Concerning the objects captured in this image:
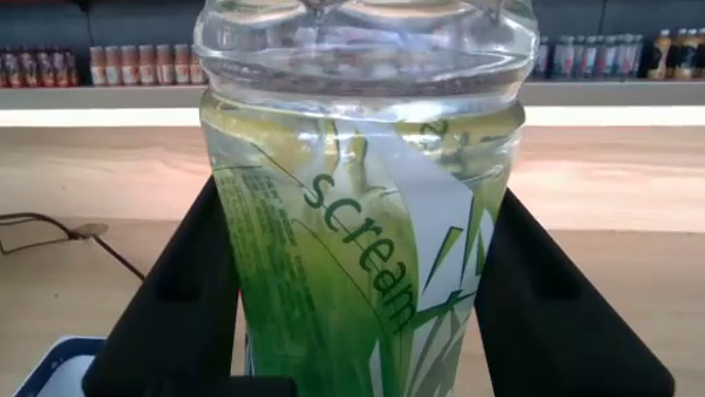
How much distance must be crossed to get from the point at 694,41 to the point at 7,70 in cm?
301.1

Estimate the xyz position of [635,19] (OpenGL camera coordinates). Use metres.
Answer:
(1.292, 0.820, -2.112)

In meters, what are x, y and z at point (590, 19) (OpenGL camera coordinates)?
(1.089, 0.823, -2.108)

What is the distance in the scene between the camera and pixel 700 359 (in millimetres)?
361

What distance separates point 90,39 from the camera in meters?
2.129

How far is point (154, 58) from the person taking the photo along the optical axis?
1997 millimetres

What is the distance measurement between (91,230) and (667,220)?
2.273ft

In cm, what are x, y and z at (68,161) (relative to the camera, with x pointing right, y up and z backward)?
(-36.7, 4.7, -55.0)

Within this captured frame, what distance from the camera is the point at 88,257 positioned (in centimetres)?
47.9

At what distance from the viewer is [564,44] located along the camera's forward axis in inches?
78.38

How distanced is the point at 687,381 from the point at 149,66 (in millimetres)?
2176

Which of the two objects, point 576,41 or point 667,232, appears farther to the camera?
point 576,41

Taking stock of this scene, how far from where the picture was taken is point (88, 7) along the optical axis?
2064 mm

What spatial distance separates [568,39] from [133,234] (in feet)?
6.665

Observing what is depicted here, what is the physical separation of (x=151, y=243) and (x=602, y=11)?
2279mm

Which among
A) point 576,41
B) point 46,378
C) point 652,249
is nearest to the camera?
point 46,378

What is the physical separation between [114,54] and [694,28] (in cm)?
266.5

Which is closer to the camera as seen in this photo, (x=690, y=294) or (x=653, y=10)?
(x=690, y=294)

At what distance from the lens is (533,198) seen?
21.08 inches

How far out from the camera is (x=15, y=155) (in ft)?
1.804

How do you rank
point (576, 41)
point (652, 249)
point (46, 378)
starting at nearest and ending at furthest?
point (46, 378), point (652, 249), point (576, 41)

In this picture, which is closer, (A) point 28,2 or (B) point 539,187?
(B) point 539,187

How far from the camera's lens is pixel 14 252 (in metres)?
0.494
